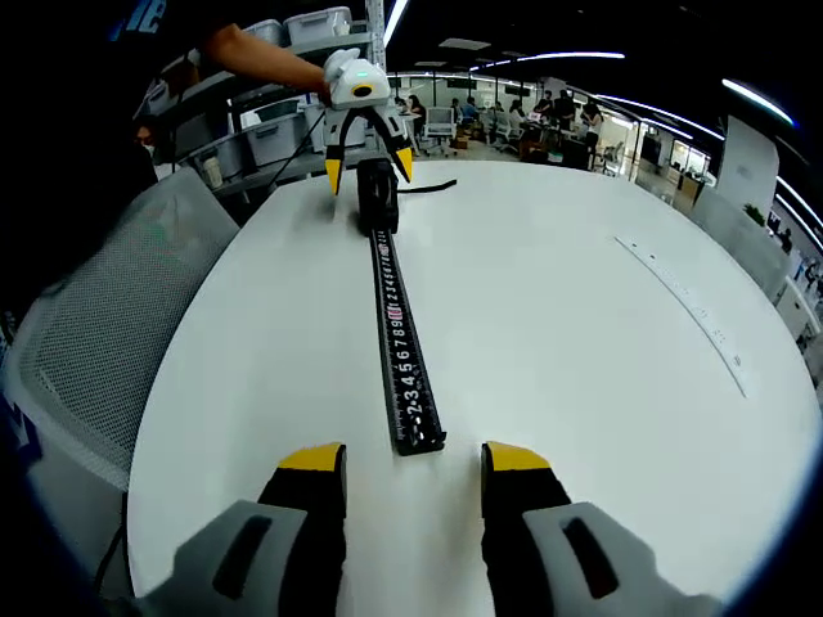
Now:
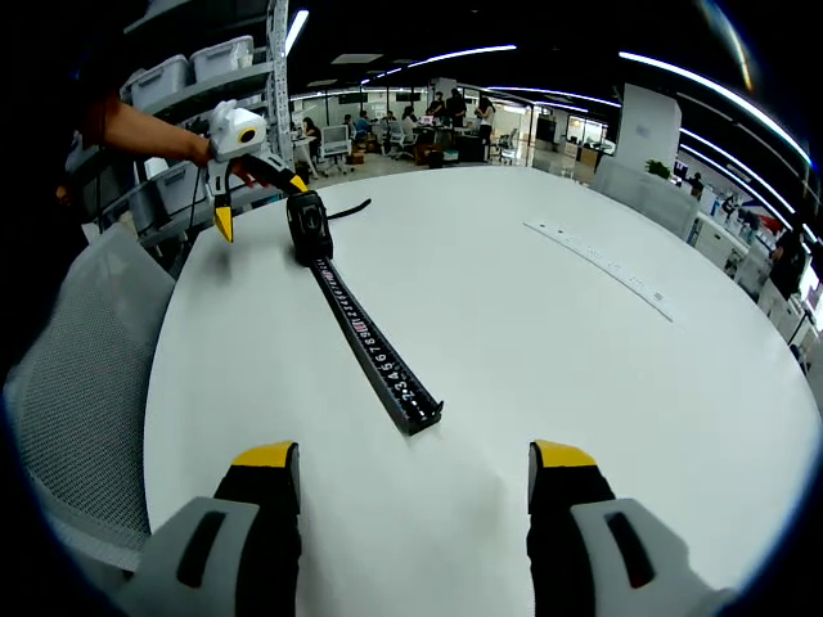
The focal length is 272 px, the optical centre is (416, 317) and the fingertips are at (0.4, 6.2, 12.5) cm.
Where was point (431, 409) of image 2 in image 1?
[433, 435]
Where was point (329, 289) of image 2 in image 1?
[379, 265]
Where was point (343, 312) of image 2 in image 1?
[383, 294]
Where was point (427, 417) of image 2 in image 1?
[424, 442]
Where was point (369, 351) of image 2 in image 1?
[392, 344]
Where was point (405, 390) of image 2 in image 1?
[414, 401]
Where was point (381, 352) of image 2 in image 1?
[405, 349]
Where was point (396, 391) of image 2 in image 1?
[403, 400]
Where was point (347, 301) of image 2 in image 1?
[393, 281]
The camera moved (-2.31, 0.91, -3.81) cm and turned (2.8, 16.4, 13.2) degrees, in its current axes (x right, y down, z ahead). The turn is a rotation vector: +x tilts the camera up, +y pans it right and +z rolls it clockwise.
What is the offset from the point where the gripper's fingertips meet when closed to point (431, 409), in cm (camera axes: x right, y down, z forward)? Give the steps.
In image 1: (433, 435)
Lens distortion: small
Without the rotation = (433, 435) rotated by (-2.8, -16.4, -13.2) degrees = (384, 454)
Parallax in x = 384 - 431 = -47 px
Pixels from centre = 384 - 416 = -32 px
Depth = (focal length · move right - pixels from centre · move ahead) / parallax = (272 · (-2.31) - (-32) · (-3.81)) / (-47) = (-628.32 - 121.92) / (-47) = -750.24 / (-47) = 16.0 cm
Right of the camera ≈ 1.0 cm
Down from the camera ≈ 5.6 cm
Offset = (right, down, depth) - fingertips = (1.0, 5.6, 16.0) - (0.4, 6.2, 12.5) = (0.6, -0.6, 3.5) cm
Between the fingers? no
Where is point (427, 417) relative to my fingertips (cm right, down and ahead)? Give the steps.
In image 1: (424, 442)
Lens distortion: small
Without the rotation = (424, 442) rotated by (-2.8, -16.4, -13.2) degrees = (376, 465)
Parallax in x = 376 - 427 = -51 px
Pixels from centre = 376 - 416 = -40 px
Depth = (focal length · move right - pixels from centre · move ahead) / parallax = (272 · (-2.31) - (-40) · (-3.81)) / (-51) = (-628.32 - 152.4) / (-51) = -780.72 / (-51) = 15.3 cm
Right of the camera ≈ 0.7 cm
Down from the camera ≈ 5.9 cm
Offset = (right, down, depth) - fingertips = (0.7, 5.9, 15.3) - (0.4, 6.2, 12.5) = (0.3, -0.3, 2.8) cm
Between the fingers? no
